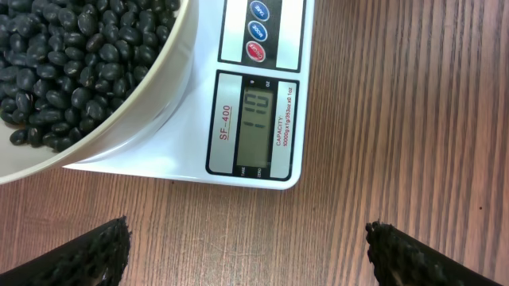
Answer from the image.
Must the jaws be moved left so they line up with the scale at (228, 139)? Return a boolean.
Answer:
true
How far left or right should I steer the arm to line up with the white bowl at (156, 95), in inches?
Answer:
left 1.5
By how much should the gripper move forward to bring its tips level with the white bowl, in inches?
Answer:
1.1
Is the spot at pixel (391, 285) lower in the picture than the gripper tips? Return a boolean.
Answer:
true
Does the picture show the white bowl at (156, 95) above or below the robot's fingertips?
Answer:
above
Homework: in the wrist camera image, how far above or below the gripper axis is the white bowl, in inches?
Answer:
up 1.8
